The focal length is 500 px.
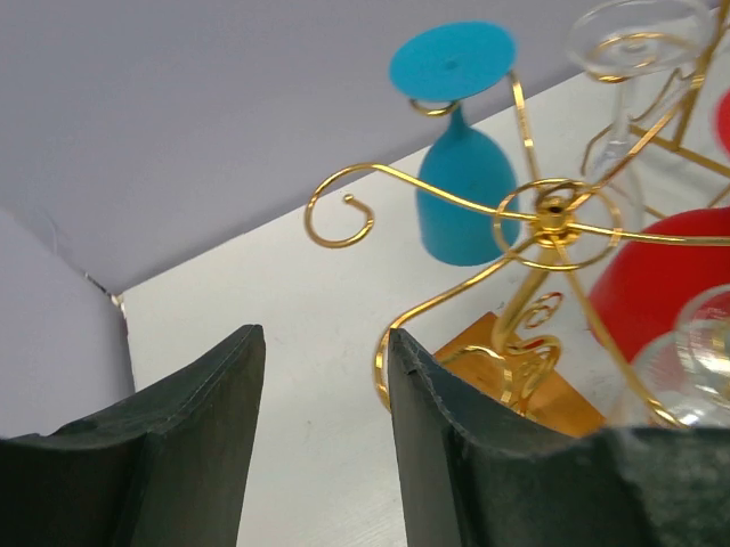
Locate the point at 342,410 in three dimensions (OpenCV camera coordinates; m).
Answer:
(-0.025, 0.153, 0.545)

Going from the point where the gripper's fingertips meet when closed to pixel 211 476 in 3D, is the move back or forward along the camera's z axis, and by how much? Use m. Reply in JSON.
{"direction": "back", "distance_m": 0.060}

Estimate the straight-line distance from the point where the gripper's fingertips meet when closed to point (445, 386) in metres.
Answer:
0.06

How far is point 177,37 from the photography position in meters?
0.48

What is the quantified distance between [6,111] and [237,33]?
9.55 inches

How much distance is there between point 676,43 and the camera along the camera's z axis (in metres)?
0.26

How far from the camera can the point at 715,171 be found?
0.59 m

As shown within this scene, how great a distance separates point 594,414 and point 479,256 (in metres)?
0.21

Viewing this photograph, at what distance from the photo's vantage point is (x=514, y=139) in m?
0.71

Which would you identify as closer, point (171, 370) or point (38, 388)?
point (38, 388)

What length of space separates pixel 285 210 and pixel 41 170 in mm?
312

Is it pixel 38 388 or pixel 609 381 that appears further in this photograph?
pixel 609 381

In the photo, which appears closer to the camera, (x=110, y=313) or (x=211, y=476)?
(x=211, y=476)

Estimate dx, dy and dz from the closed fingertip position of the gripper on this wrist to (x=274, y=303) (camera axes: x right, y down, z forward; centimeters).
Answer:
(-10.7, 2.1, 49.3)

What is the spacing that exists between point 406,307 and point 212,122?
12.50 inches

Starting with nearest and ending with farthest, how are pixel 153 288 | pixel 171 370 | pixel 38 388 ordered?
pixel 38 388 < pixel 171 370 < pixel 153 288

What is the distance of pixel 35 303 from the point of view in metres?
0.52

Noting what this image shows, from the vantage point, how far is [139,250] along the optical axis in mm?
672

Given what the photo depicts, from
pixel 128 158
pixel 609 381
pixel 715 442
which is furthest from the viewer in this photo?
pixel 128 158

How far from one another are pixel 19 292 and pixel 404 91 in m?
0.46

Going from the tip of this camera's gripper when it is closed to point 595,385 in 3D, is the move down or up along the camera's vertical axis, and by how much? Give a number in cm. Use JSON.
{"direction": "down", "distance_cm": 9.5}

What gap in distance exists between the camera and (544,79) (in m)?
0.74

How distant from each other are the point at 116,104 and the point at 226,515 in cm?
52.7

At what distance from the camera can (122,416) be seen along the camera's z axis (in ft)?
0.25

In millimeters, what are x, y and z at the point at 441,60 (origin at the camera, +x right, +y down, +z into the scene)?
(46, -128, 299)

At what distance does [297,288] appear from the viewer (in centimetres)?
64.6

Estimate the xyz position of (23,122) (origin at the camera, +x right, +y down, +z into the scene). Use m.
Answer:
(-0.348, -0.154, 0.484)
